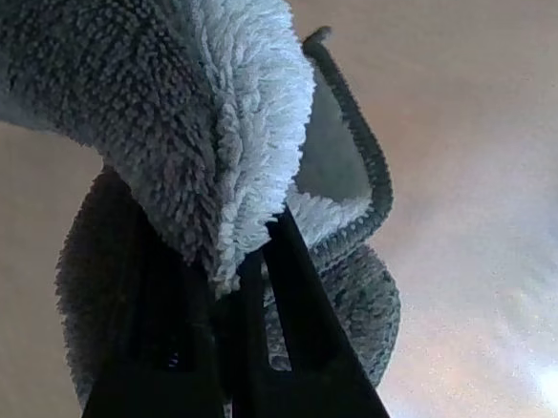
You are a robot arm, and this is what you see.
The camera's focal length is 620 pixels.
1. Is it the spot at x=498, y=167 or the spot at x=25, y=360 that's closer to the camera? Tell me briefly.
The spot at x=25, y=360 is closer to the camera.
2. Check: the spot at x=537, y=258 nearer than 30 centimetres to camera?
no
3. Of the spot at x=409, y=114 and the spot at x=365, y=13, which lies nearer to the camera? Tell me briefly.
the spot at x=365, y=13
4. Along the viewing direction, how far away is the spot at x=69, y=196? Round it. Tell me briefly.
I'd estimate 24 centimetres.
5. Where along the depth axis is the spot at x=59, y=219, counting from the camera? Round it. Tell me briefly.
The camera is 25 centimetres from the spot at x=59, y=219.
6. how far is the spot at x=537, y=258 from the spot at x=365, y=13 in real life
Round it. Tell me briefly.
Looks like 29 centimetres.
